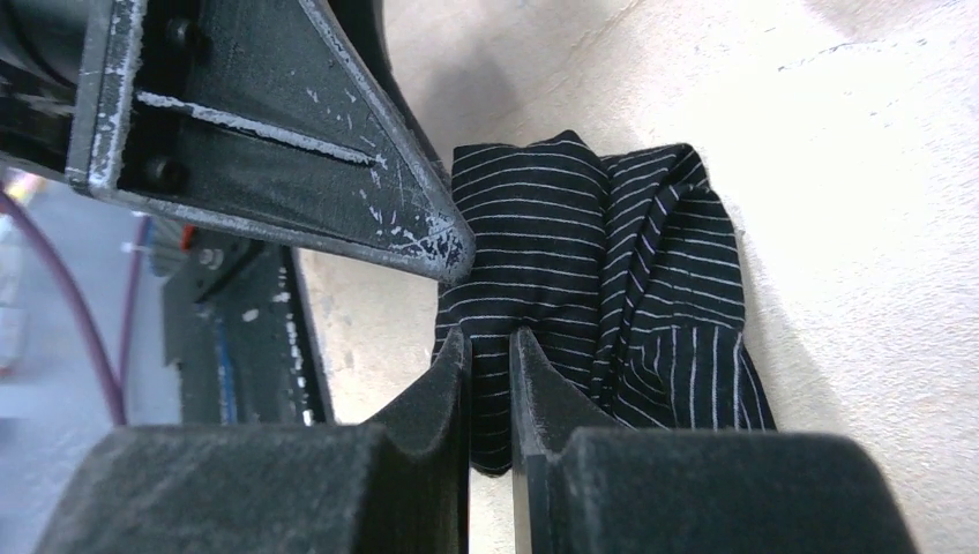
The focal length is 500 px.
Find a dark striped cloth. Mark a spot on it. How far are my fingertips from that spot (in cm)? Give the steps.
Where the fingertips would meet: pixel (493, 336), depth ≈ 15.0 cm
Dark striped cloth: pixel (606, 268), depth ≈ 14.5 cm
Ahead = object depth - fingertip depth = 14.5 - 15.0 = -0.5 cm
Right of the fingertips ≈ 3.3 cm
Down from the fingertips ≈ -2.0 cm
Total distance = √(ahead² + right² + down²) = √((-0.5)² + 3.3² + (-2.0)²) = 3.9 cm
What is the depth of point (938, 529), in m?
0.109
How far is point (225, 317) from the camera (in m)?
0.300
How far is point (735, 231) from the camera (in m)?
0.147
